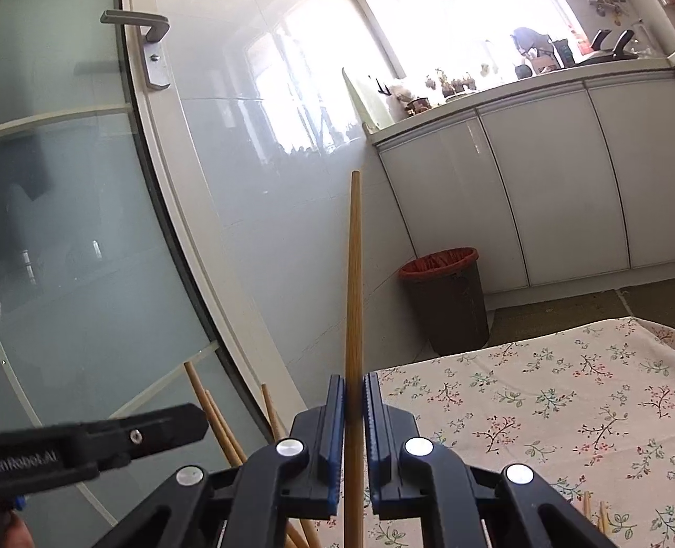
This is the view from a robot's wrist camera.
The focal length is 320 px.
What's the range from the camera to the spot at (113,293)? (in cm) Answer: 30.8 cm
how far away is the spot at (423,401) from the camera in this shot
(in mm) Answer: 409 mm
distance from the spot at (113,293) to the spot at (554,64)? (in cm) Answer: 173.4 cm
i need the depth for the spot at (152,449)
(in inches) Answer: 4.0 in
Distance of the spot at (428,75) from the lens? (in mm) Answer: 1451 mm
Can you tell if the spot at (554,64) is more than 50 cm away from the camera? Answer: Yep
